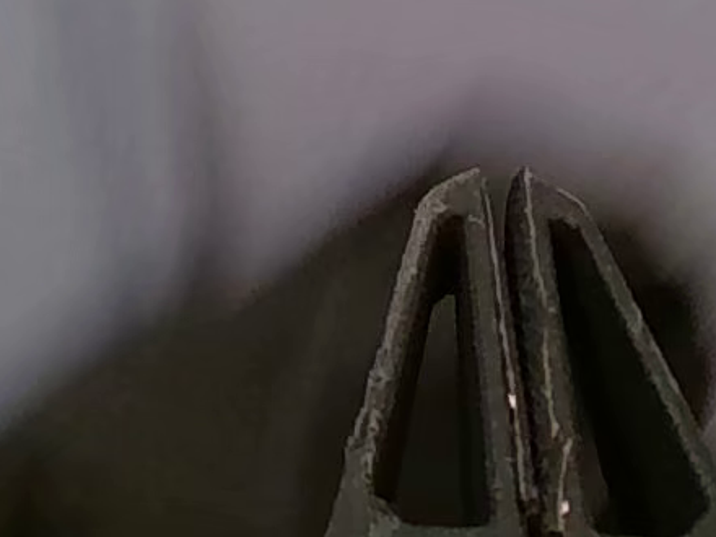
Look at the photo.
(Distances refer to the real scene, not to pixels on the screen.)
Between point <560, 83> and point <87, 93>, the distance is 10.8 cm.
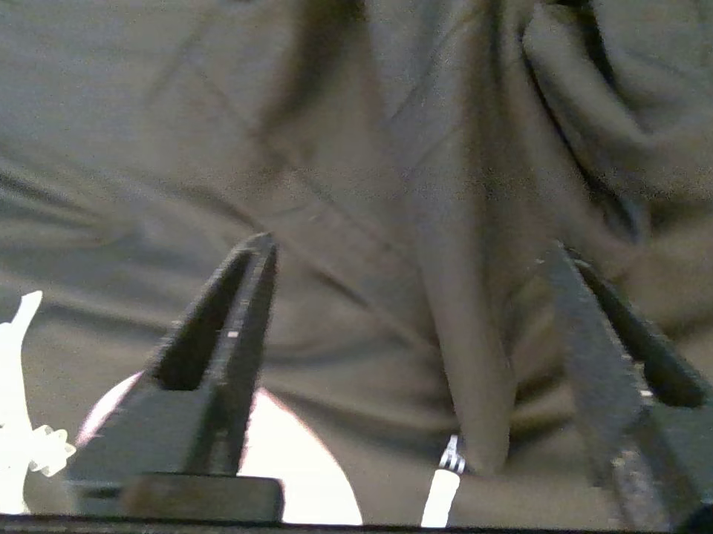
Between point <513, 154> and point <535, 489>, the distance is 10.4 cm.
